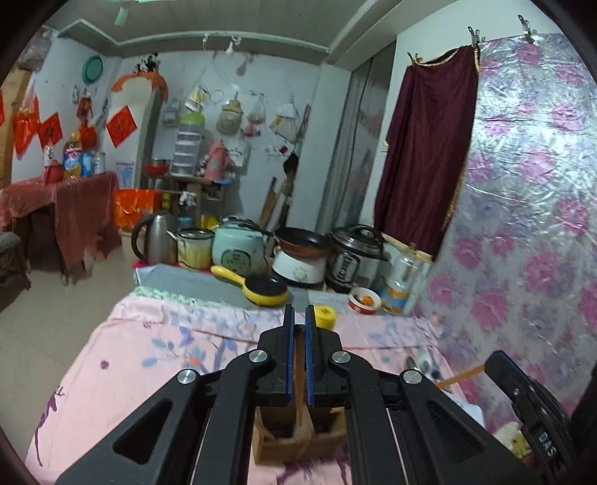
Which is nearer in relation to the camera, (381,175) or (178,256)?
(178,256)

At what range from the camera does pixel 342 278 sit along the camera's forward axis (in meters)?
0.95

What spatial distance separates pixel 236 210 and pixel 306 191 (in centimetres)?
77.9

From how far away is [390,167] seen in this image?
1005 mm

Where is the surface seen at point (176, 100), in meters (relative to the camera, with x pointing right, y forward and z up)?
(-1.291, 1.751, 1.612)

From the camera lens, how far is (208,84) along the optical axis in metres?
1.78

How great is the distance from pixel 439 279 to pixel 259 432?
2.356 ft

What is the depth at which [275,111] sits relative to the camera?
2.02m

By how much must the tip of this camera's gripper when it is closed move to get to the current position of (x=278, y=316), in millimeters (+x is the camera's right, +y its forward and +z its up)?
(-60, 521, -147)

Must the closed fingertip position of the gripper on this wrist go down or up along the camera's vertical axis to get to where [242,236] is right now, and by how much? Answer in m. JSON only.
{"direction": "up", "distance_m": 0.103}

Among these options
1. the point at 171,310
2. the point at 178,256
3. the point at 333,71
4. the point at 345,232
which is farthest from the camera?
the point at 333,71

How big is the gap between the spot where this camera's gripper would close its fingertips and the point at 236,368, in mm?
65

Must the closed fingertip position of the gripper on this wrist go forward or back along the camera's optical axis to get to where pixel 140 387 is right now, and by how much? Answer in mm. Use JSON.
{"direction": "forward", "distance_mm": 185}

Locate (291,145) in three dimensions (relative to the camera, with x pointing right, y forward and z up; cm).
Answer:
(-8.8, 219.6, 112.9)

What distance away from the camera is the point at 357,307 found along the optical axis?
2.467 ft

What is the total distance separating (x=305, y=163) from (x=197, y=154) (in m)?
1.04

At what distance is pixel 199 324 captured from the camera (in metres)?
0.54

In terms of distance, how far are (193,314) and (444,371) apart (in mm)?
752

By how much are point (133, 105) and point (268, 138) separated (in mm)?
1499

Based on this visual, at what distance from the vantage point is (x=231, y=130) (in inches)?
78.48

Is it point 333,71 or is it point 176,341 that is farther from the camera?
point 333,71

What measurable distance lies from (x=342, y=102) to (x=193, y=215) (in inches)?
71.29

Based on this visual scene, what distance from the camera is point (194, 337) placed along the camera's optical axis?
0.50 metres

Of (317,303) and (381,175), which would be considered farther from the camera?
(381,175)

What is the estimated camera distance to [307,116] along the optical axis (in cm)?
207.5

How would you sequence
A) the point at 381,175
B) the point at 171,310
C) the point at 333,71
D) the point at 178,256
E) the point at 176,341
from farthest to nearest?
the point at 333,71, the point at 381,175, the point at 178,256, the point at 171,310, the point at 176,341

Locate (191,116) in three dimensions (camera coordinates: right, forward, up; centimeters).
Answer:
(-95.8, 160.3, 121.8)
